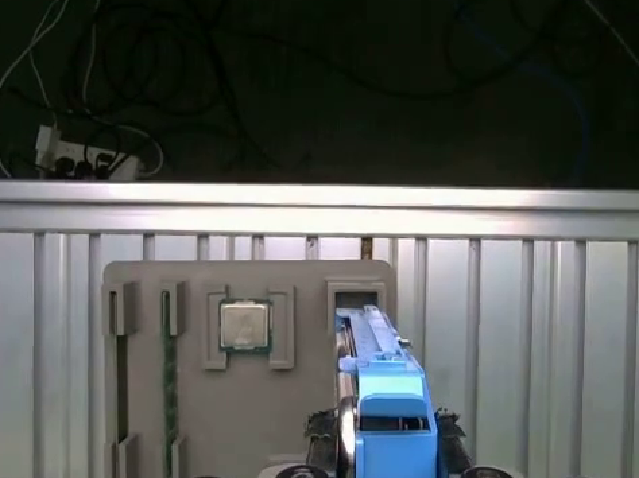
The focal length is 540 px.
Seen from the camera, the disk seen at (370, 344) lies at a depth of 7.5in.
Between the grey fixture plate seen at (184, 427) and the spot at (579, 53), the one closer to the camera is the grey fixture plate seen at (184, 427).
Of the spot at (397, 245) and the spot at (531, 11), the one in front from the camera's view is the spot at (397, 245).
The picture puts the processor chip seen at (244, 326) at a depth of 14.6in.
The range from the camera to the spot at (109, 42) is 48.5in.
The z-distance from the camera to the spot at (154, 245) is 15.5in.
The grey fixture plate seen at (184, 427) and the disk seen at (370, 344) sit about 9.7in from each other.
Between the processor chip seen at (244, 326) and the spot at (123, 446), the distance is 4.5in.
